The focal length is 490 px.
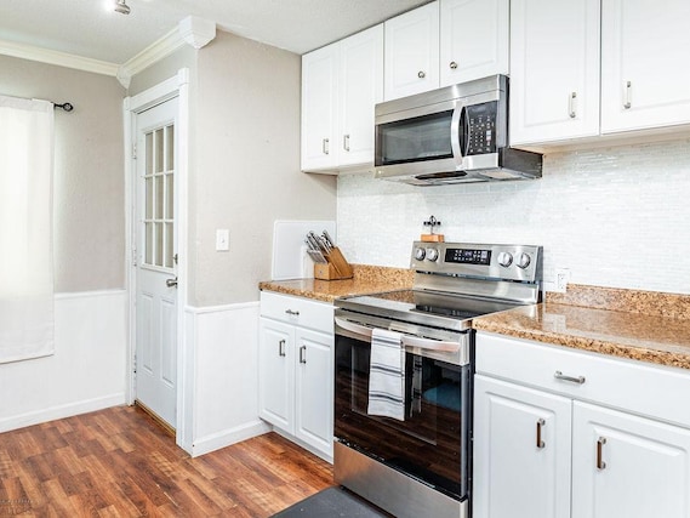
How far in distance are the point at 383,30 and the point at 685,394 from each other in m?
2.04

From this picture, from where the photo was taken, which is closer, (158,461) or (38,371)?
(158,461)

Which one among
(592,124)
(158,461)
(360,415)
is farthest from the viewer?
(158,461)

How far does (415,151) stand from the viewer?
225cm

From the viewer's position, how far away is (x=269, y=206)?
9.48 feet

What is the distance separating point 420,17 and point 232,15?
36.6 inches

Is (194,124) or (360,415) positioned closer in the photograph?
(360,415)

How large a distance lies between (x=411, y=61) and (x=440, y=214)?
78cm

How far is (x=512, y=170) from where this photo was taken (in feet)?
6.68

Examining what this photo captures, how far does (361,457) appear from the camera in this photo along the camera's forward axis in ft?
7.03

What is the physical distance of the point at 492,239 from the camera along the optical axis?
238 centimetres

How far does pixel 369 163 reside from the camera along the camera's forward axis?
2.60m

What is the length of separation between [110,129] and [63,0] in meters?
1.06

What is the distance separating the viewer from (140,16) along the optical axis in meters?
2.47

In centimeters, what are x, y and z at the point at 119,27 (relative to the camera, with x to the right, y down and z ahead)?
(-119, -123, 261)

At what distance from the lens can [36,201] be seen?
2973mm

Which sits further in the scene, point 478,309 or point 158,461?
point 158,461

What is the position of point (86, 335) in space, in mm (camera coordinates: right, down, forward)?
(-1701, 503, 3249)

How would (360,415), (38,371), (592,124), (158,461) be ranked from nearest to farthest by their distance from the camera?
1. (592,124)
2. (360,415)
3. (158,461)
4. (38,371)

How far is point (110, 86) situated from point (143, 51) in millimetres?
485

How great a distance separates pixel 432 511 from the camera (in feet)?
6.12

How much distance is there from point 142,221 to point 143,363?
0.94 meters

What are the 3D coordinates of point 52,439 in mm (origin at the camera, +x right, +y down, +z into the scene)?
(-1666, 1030, 2815)
